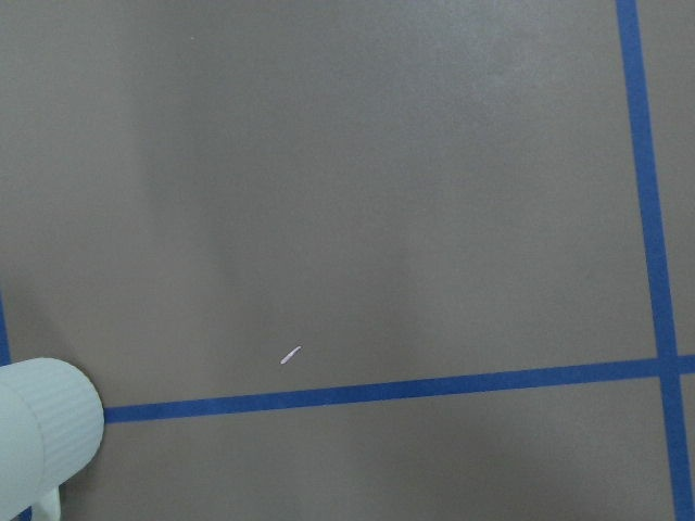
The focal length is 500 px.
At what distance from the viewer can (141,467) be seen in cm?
31.0

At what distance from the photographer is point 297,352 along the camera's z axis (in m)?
0.295

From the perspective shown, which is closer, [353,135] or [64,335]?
[353,135]

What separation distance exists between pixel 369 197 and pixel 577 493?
0.654 ft

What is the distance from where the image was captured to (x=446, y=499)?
0.284m

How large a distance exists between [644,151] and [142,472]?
34.4 cm

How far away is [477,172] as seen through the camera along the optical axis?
0.912 ft

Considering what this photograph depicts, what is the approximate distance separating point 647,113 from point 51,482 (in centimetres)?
37.5

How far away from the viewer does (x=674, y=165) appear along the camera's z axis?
264 mm

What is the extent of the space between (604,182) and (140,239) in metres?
0.268

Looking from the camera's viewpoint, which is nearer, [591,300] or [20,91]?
[591,300]

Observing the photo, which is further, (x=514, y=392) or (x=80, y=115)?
(x=80, y=115)

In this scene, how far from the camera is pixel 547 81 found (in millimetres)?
272

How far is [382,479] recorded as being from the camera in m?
0.289

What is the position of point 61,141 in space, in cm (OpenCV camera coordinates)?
(-17.9, -7.3, 31.2)

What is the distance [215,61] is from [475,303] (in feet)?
0.678

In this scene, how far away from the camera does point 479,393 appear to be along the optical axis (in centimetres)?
28.1

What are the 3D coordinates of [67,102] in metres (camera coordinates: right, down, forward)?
(-0.174, -0.097, 0.311)

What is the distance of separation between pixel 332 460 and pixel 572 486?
0.438ft

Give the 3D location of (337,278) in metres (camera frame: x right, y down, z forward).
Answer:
(-0.007, 0.011, 0.290)

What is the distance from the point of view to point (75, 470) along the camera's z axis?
0.295 meters
